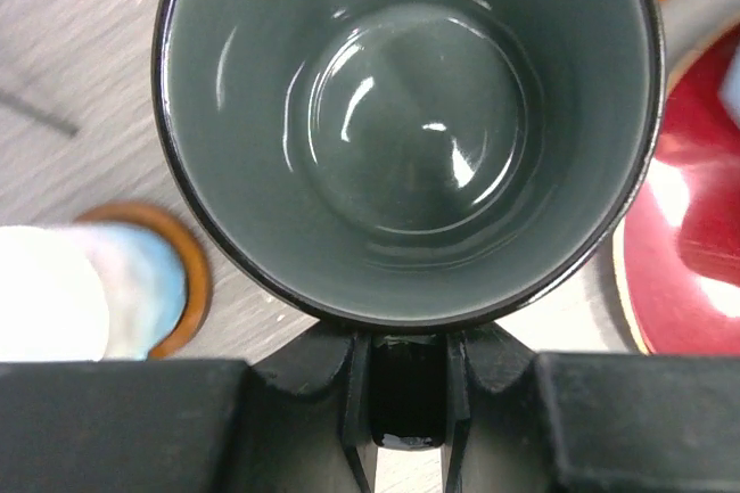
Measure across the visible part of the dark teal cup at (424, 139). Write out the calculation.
True size ~ 8.9 cm
Endpoints: (162, 139), (655, 139)
Size in the image = 655 - 162 = 493 px
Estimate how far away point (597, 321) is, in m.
0.319
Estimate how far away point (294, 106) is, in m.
0.135
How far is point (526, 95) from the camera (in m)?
0.134
